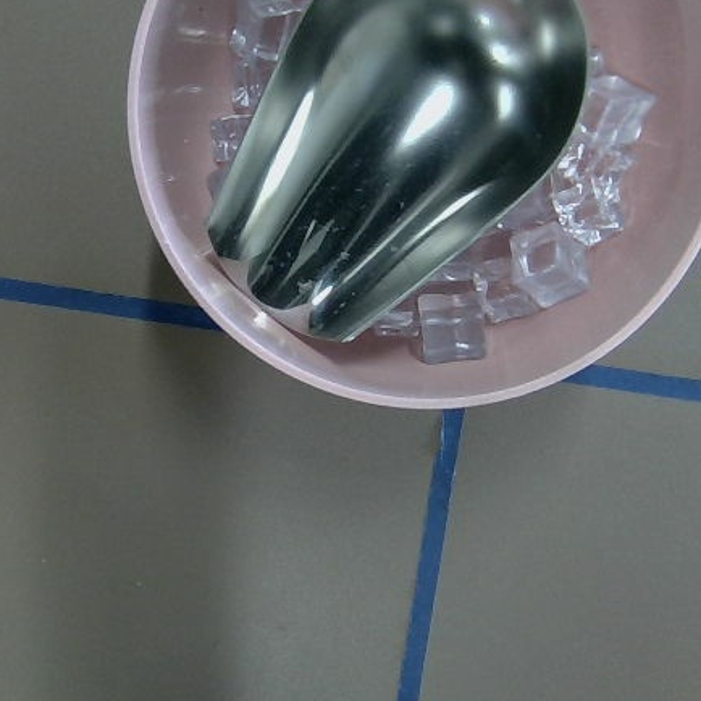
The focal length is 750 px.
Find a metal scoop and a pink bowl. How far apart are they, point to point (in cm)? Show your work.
Metal scoop: pixel (425, 96), depth ≈ 26.5 cm
Pink bowl: pixel (658, 25), depth ≈ 27.0 cm
Offset across the image ≈ 9.0 cm
Depth offset = 27.0 - 26.5 = 0.5 cm
Distance = √(offset across the image² + depth offset²) = √(9.0² + 0.5²) = 9.0 cm
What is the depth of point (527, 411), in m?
0.345
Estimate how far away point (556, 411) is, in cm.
34.5
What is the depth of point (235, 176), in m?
0.277
